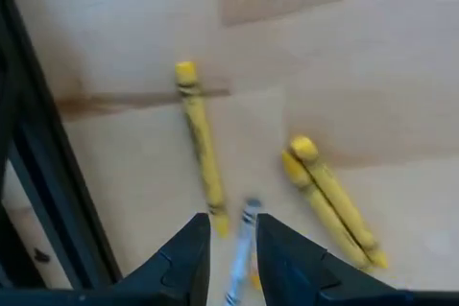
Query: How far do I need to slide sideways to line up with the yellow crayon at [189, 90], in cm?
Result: 1.8 cm left, roughly.
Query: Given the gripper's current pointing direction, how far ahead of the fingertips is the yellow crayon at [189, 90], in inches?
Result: 1.8 in in the pointing direction.
